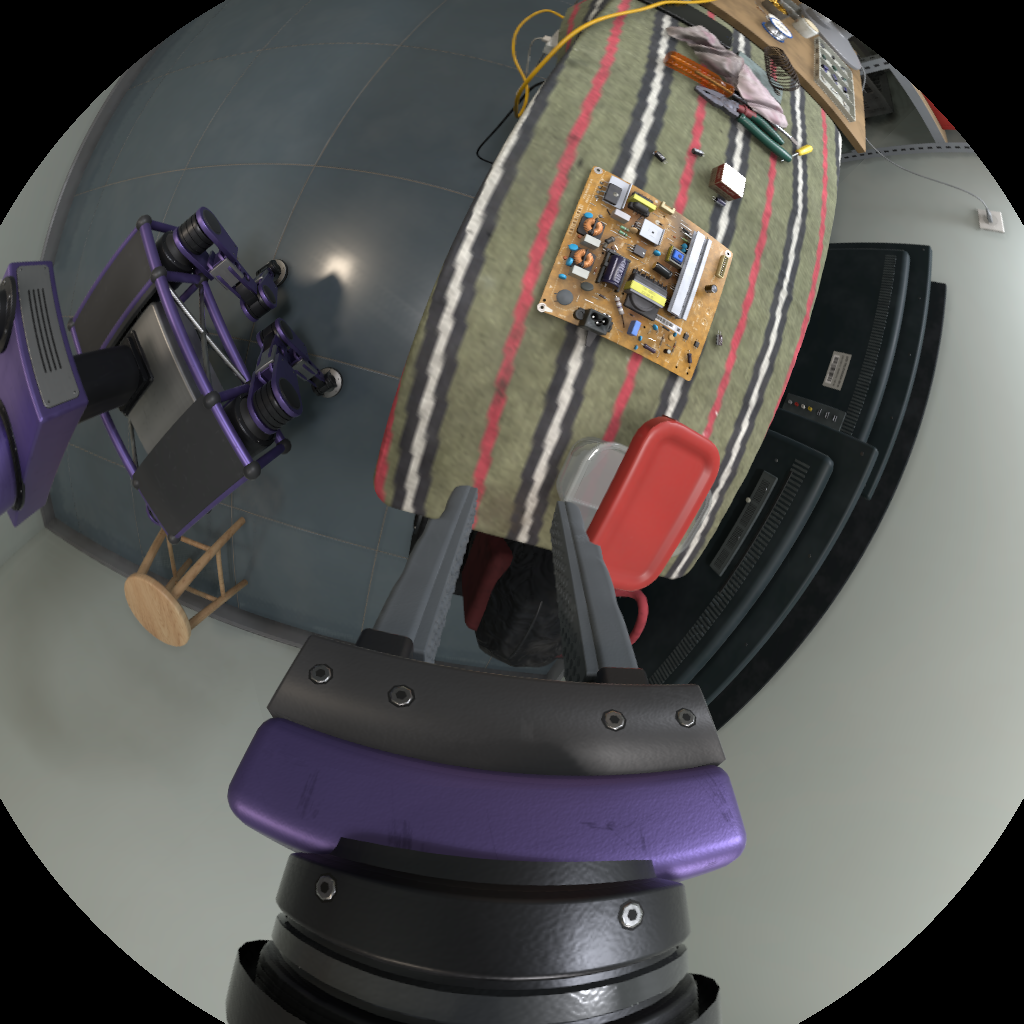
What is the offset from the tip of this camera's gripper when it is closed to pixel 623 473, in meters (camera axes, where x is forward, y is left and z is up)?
(0.116, -0.092, 0.031)

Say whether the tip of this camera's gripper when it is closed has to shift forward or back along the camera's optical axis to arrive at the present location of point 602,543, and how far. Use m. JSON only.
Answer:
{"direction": "forward", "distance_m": 0.138}

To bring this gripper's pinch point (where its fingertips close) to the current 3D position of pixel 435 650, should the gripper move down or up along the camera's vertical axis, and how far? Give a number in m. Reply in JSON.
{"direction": "down", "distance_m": 0.038}

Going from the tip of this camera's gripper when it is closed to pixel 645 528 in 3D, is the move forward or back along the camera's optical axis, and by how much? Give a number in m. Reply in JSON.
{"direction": "forward", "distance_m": 0.144}

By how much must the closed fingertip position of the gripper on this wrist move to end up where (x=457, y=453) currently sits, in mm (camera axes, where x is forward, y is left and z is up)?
(161, 53, 54)

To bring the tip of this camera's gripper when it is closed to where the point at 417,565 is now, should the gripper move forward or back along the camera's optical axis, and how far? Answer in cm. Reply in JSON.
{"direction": "back", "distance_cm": 6.6}

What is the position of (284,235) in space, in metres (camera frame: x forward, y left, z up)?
(0.670, 0.682, 0.829)

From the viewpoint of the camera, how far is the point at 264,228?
0.638m

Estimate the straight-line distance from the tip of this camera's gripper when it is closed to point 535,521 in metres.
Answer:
0.209

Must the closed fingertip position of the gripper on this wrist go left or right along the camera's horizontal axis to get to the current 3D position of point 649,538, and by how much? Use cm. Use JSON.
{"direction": "right", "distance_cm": 12.9}

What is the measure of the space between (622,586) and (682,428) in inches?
6.42

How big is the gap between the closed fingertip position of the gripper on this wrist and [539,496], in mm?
198

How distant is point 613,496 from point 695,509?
0.093m

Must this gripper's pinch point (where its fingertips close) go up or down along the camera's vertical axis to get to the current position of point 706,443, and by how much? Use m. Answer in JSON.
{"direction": "up", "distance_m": 0.060}

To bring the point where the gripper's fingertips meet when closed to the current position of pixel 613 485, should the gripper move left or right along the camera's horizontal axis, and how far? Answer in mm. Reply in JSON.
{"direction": "right", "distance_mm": 86}

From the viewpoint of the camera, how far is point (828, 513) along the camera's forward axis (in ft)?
1.210

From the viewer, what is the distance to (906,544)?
1.326 ft

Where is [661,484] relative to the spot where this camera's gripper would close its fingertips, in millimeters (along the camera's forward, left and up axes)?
(125, -131, 23)

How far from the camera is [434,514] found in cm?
35.4

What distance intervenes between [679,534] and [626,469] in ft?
0.317
